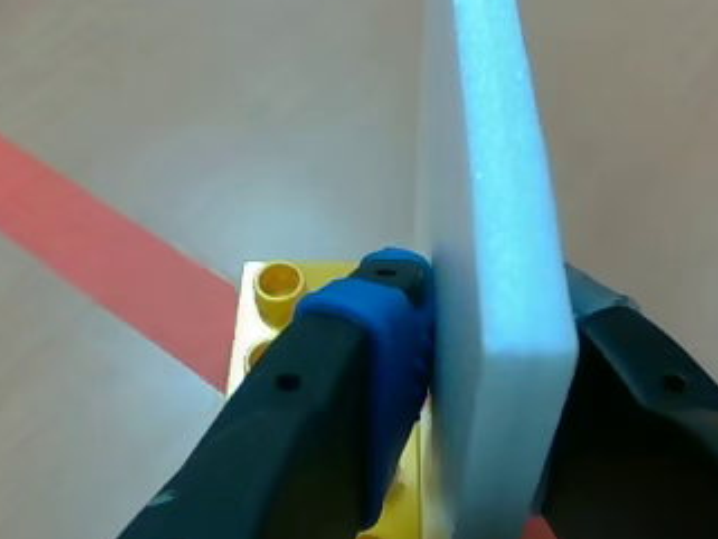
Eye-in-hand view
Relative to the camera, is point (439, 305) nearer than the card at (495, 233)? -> No
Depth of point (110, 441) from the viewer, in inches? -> 6.6 inches
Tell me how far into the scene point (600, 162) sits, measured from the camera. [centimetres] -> 20.4 centimetres
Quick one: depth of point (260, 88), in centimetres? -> 22.6 centimetres
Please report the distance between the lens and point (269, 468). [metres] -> 0.078 metres
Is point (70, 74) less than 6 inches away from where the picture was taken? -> No
